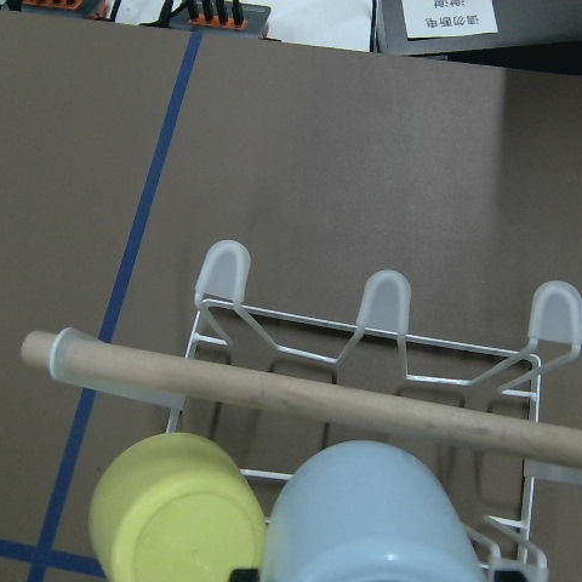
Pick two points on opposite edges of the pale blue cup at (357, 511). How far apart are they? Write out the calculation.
Real size ≈ 5.6 cm
Endpoints: (273, 511), (455, 511)
Apparent size = 455 − 273 = 182 px
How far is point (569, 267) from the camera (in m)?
0.392
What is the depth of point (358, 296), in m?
0.390
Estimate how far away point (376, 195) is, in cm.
41.2
